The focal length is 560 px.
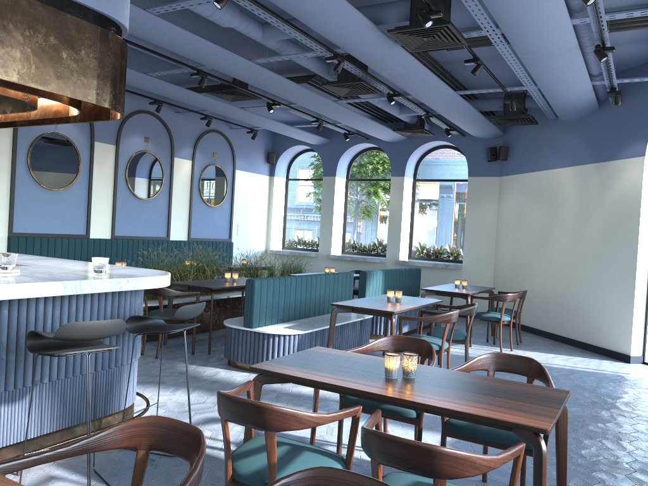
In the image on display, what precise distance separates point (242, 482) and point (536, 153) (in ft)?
27.8

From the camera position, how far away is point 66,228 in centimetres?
852

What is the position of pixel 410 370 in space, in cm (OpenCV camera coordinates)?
(43, 64, 281)

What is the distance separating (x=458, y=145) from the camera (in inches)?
426

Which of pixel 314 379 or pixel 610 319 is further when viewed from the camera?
pixel 610 319

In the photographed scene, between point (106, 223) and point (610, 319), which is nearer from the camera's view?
point (610, 319)

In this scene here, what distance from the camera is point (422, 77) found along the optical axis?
682 cm

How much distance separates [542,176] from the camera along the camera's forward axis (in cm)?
921

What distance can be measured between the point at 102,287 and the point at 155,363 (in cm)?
266

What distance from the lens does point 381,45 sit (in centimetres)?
577

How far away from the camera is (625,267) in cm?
742

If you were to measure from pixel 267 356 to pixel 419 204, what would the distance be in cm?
691

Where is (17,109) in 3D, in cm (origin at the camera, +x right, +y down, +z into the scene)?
(-224, -98, 410)

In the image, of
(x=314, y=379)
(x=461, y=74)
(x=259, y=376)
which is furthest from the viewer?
(x=461, y=74)

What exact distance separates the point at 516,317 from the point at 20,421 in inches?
263

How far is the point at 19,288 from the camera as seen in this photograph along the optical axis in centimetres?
293

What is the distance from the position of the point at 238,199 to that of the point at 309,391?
7.46 meters

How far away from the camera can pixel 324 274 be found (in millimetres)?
6876

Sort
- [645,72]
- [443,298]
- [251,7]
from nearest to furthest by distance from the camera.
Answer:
[251,7] → [645,72] → [443,298]

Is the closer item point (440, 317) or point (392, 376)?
point (392, 376)

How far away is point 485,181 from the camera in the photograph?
1054 centimetres

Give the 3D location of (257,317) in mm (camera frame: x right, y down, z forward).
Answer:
(-671, 755, 5696)

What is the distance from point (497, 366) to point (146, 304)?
4060 mm
